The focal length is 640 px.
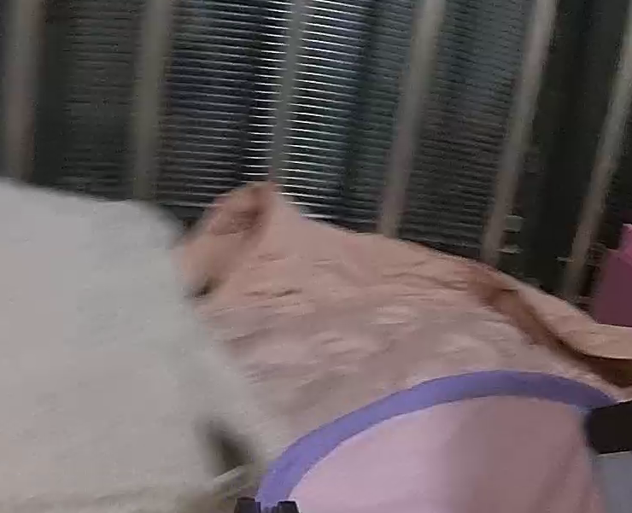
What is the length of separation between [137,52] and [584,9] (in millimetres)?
551

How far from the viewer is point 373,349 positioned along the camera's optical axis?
0.549 meters

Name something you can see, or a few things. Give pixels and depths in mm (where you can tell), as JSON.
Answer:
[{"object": "rumpled pink quilt", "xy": [397, 317], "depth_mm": 624}, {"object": "purple bound hem", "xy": [406, 395]}]

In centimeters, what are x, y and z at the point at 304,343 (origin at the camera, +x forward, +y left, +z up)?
(53.7, 1.0, -7.3)

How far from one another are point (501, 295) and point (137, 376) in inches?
19.57

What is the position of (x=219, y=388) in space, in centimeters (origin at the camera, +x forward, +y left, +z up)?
(33.4, 5.1, -7.0)

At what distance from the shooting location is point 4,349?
11.02 inches

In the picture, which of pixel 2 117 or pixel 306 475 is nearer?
pixel 306 475

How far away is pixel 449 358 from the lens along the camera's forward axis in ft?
1.835

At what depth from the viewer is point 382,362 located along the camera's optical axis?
52.8 centimetres

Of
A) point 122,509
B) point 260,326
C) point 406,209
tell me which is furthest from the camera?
point 406,209

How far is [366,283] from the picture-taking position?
68.0 cm

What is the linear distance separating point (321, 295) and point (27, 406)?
1.333ft

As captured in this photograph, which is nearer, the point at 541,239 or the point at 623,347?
the point at 623,347

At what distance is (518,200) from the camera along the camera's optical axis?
0.817 meters

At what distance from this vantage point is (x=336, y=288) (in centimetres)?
65.7

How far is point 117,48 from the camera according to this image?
2.064 feet

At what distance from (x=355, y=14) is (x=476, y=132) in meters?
0.202
